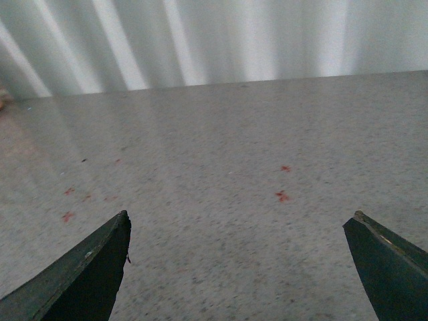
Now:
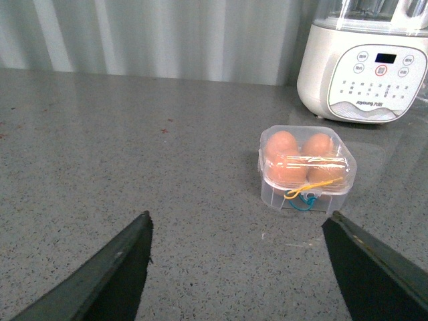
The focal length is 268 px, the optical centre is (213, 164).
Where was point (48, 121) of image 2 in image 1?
[120, 182]
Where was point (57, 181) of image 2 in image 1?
out of view
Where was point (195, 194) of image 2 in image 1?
out of view
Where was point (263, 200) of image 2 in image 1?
out of view
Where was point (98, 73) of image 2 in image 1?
[175, 86]
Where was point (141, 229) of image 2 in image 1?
on the gripper
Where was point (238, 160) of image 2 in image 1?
out of view
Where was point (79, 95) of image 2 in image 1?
[155, 128]
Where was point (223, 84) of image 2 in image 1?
[343, 79]
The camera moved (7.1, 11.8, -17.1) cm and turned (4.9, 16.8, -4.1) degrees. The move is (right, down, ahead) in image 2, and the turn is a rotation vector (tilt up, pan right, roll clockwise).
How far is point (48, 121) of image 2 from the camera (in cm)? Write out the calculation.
Match in image 1: (120, 182)
Lens distortion: small
Corrected for the turn = (120, 182) rotated by (-4.9, -16.8, 4.1) degrees = (15, 199)
Parallax in y = 199 - 121 = 78 px
Pixels from centre = 199 - 164 = 35 px
Depth = (focal length * move down - pixels from centre * move ahead) / parallax = (268 * 11.8 - 35 * (-17.1)) / 78 = (3162.4 - (-598.5)) / 78 = 3760.9 / 78 = 48.2 cm
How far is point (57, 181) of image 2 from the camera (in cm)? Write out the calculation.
Match in image 1: out of view, so can't triangulate
Depth by eye: about 32.8 cm
